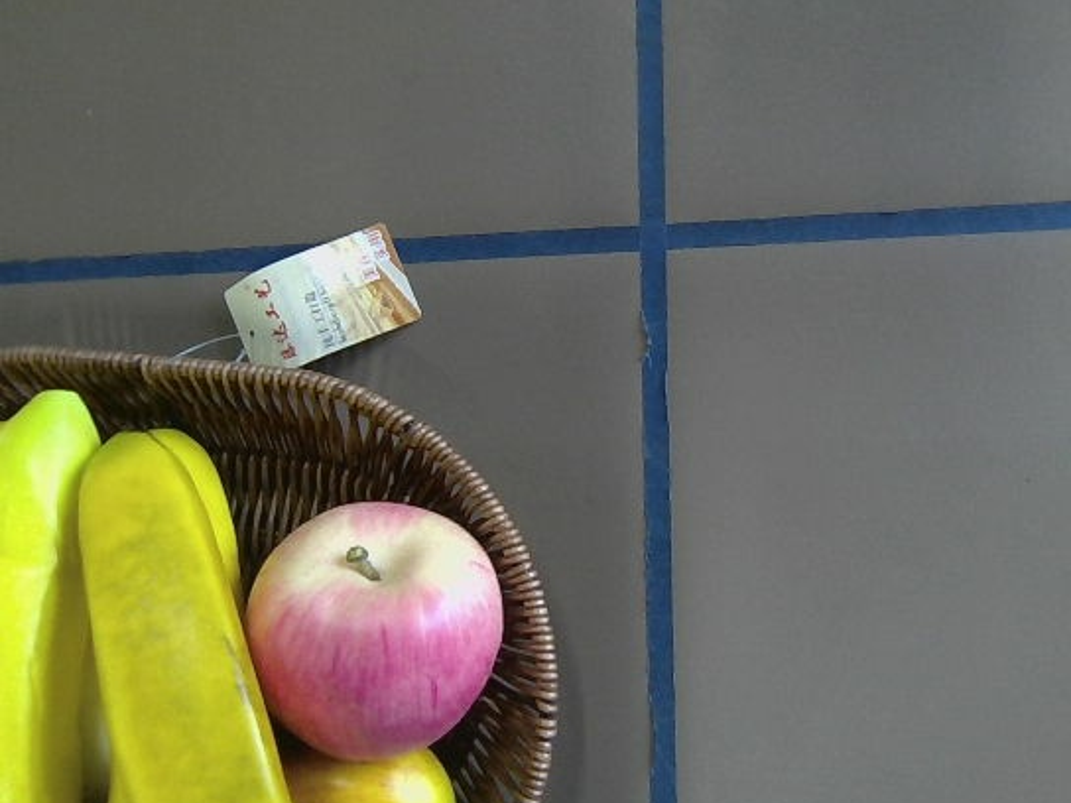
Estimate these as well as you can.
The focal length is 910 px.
The width across the small paper tag works out to 0.042 metres.
In the real scene, the pink-and-yellow apple @ (375, 628) and the small paper tag @ (319, 300) are separated by 0.148 metres, point to point.
Measured end to end, the small paper tag is approximately 0.072 metres.
